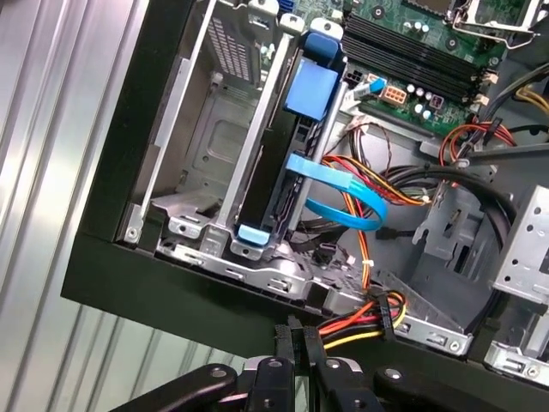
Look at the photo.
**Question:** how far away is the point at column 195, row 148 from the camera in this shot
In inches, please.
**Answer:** Approx. 13.0 in.

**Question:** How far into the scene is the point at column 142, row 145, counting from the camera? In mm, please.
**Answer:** Approx. 162 mm.

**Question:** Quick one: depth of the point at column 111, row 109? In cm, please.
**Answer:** Approx. 32.9 cm.

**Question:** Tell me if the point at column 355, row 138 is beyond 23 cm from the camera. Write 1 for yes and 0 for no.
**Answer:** 1

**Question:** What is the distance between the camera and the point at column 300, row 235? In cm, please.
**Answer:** Approx. 28.6 cm.

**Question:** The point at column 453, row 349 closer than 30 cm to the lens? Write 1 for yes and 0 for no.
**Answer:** 1

